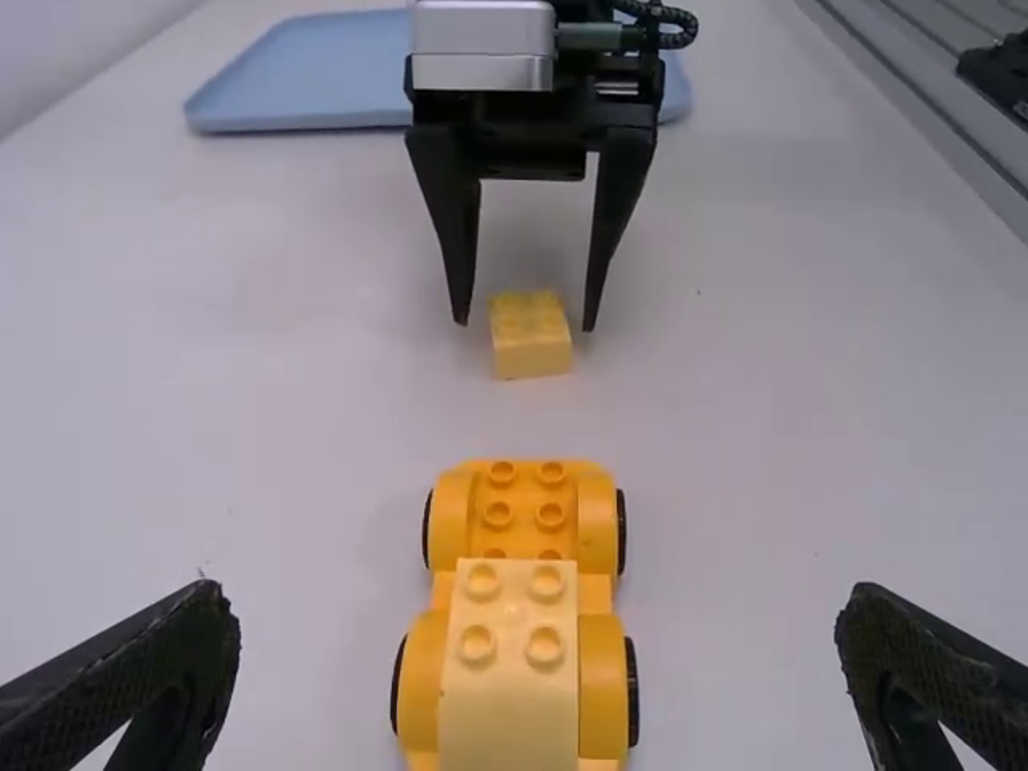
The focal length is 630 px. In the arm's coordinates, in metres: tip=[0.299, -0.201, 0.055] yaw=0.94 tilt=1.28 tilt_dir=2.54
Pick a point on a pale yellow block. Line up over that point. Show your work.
Pale yellow block: pixel (511, 659)
Going straight down, the gripper lands at: (559, 752)
Offset right in the picture ≈ -0.009 m
Offset up in the picture ≈ 0.018 m
Picture right, in the arm's axes = (cos(yaw), sin(yaw)) = (cos(0.94), sin(0.94)) = (0.590, 0.808)
Picture up, in the arm's axes = (-sin(yaw), cos(yaw)) = (-0.808, 0.590)
Move = offset right * picture right + offset up * picture up = -0.009 * (0.590, 0.808) + 0.018 * (-0.808, 0.590) = (-0.020, 0.003) m
Goal = tip + move = (0.299, -0.201) + (-0.020, 0.003) = (0.279, -0.198) m
Distance to move = sqrt((-0.020)^2 + 0.003^2) = 0.02022 m
Lined up to begin with (within 0.02 m)? 0.02022 >= 0.02, so no
